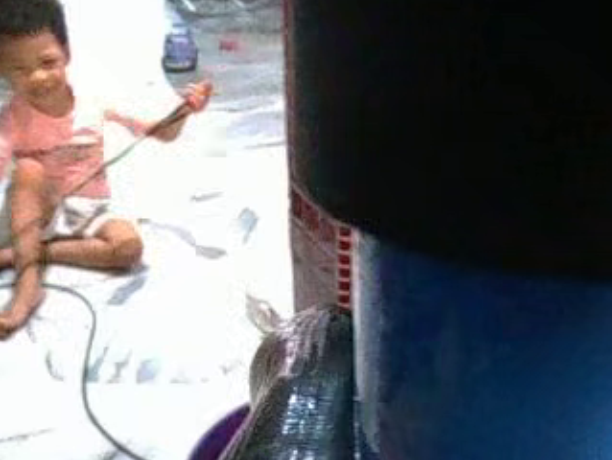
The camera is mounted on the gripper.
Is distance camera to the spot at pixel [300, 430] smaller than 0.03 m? No
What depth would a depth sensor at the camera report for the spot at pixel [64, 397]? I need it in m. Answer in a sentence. The camera is separated from the spot at pixel [64, 397] by 1.29 m.
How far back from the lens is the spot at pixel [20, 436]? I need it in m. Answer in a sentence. Along the camera's viewing axis, the spot at pixel [20, 436] is 1.21 m out.
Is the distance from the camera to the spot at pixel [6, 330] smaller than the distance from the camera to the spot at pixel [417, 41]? No
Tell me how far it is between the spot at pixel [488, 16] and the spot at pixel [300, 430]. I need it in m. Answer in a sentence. Between the spot at pixel [488, 16] and the spot at pixel [300, 430], the distance is 0.04 m.
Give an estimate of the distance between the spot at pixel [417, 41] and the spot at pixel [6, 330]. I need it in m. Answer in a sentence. A straight line from the spot at pixel [417, 41] to the spot at pixel [6, 330] would be 1.52 m long.
